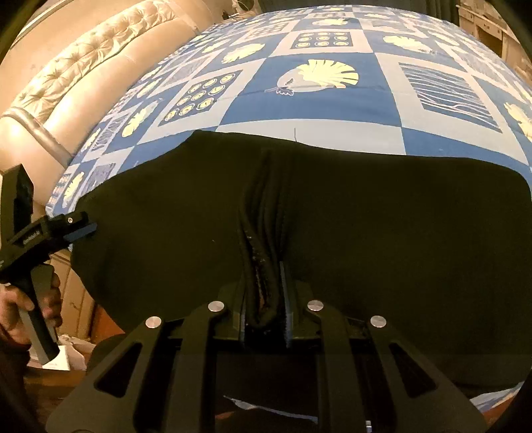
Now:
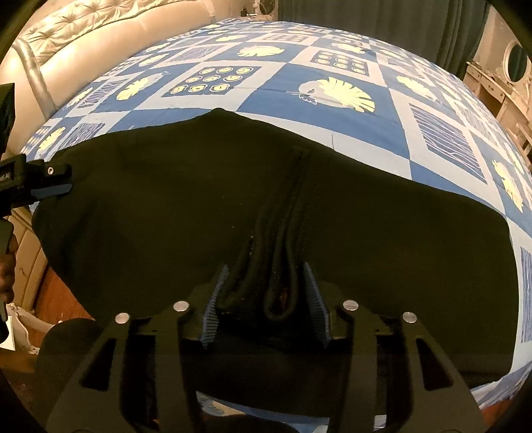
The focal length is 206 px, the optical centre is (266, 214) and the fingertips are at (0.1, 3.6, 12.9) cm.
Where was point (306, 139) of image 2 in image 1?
[272, 139]
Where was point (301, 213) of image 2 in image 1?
[273, 214]
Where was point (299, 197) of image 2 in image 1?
[267, 198]
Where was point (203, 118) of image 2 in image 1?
[187, 143]
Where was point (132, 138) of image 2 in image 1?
[135, 176]
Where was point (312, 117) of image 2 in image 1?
[289, 110]
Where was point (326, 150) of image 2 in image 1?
[290, 145]
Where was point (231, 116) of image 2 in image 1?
[208, 135]
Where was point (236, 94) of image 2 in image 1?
[219, 107]
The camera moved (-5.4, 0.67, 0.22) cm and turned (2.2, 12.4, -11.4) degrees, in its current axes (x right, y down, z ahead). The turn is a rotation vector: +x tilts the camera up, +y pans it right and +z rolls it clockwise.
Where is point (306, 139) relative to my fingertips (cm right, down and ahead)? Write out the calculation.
In image 1: (272, 139)
Lens distortion: small
With the camera's turn undone = (272, 139) rotated by (-2.2, -12.4, 11.4) degrees = (242, 145)
Parallax in x = 242 - 306 = -64 px
Pixels from centre = 242 - 266 = -24 px
Depth = (focal length * move right - pixels from centre * move ahead) / parallax = (206 * (-5.4) - (-24) * 0.22) / (-64) = (-1112.4 - (-5.28)) / (-64) = -1107.12 / (-64) = 17.3 cm
Right of the camera: about 3.6 cm
Down from the camera: about -6.7 cm
Offset = (right, down, depth) - fingertips = (3.6, -6.7, 17.3) - (0.1, 3.6, 12.9) = (3.5, -10.3, 4.4) cm
Between the fingers? no
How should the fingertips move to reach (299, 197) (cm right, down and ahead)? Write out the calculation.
In image 1: (267, 198)
Lens distortion: small
With the camera's turn undone = (267, 198) rotated by (-2.2, -12.4, 11.4) degrees = (225, 202)
Parallax in x = 225 - 299 = -74 px
Pixels from centre = 225 - 266 = -41 px
Depth = (focal length * move right - pixels from centre * move ahead) / parallax = (206 * (-5.4) - (-41) * 0.22) / (-74) = (-1112.4 - (-9.02)) / (-74) = -1103.38 / (-74) = 14.9 cm
Right of the camera = (x - centre x) * depth / focal length = (299 - 266) * 14.9 / 206 = 2.4 cm
Down from the camera = (y - centre y) * depth / focal length = (197 - 214) * 14.9 / 206 = -1.2 cm
Offset = (right, down, depth) - fingertips = (2.4, -1.2, 14.9) - (0.1, 3.6, 12.9) = (2.3, -4.8, 2.0) cm
Between the fingers? no
